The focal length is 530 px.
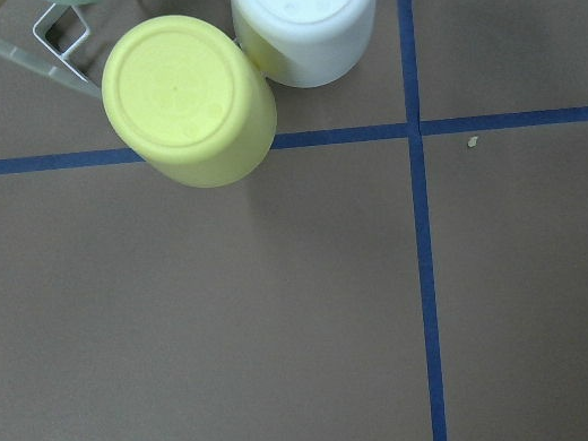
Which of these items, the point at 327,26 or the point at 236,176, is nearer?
the point at 327,26

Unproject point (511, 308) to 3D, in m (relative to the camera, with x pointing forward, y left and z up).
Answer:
(0.365, -0.153, -0.062)

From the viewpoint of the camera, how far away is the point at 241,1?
0.206m

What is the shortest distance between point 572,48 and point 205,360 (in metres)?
0.334

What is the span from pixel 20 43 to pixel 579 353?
0.442 m

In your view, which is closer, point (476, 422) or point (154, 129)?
point (154, 129)

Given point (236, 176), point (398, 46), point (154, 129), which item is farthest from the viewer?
point (398, 46)

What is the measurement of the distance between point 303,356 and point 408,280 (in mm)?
91

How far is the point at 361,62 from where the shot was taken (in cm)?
35.7

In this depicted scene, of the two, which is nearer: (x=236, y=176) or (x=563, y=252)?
(x=236, y=176)

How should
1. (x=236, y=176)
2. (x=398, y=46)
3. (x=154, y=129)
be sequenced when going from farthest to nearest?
1. (x=398, y=46)
2. (x=236, y=176)
3. (x=154, y=129)

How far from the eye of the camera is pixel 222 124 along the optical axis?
0.204 m

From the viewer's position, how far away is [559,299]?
36.3cm

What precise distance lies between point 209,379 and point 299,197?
142mm

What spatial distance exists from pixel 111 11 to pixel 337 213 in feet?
0.670

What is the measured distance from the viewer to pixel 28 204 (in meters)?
0.367

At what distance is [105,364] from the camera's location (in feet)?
1.222

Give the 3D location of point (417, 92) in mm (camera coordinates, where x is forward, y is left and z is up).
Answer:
(358, -85, 88)

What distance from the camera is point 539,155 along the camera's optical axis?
359 mm

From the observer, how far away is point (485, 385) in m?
0.368

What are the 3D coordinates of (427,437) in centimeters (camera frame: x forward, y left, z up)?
(37.1, -9.5, -15.4)

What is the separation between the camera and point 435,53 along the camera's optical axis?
14.02 inches

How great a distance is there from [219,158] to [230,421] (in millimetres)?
228
